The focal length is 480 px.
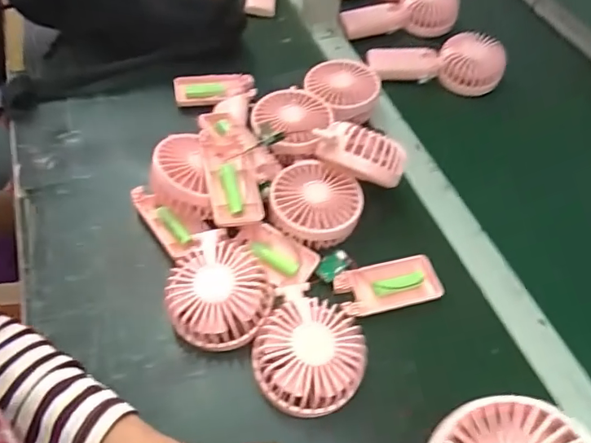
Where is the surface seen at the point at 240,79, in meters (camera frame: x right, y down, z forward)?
(-0.068, -0.175, 0.588)

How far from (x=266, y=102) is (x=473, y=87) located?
0.969 feet

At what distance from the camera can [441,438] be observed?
0.276 m

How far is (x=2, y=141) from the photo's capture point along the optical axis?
1177 mm

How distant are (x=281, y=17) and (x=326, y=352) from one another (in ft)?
1.720

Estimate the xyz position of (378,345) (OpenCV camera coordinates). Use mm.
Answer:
(72, 108, 416)

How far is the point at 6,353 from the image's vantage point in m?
0.316

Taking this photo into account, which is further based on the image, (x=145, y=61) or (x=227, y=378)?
(x=145, y=61)

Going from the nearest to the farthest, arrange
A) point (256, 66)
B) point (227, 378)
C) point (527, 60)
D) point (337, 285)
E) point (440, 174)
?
point (227, 378), point (337, 285), point (440, 174), point (256, 66), point (527, 60)

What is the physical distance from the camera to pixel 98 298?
0.423 meters

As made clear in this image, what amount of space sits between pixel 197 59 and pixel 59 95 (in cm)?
16.8

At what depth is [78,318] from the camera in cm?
41.3

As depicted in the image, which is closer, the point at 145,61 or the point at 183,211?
the point at 183,211

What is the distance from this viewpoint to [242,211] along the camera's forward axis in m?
0.427

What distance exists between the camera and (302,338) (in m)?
0.367

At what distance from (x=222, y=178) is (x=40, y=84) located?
0.277 meters

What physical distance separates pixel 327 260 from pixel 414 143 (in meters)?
0.214

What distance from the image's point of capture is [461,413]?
0.281 metres

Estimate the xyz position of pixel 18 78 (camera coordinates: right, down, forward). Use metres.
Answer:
(-0.315, -0.163, 0.545)

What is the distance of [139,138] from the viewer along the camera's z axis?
552 millimetres

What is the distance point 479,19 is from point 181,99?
583 mm

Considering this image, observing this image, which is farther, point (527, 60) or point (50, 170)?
point (527, 60)

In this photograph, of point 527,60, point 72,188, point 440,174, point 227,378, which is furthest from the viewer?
point 527,60
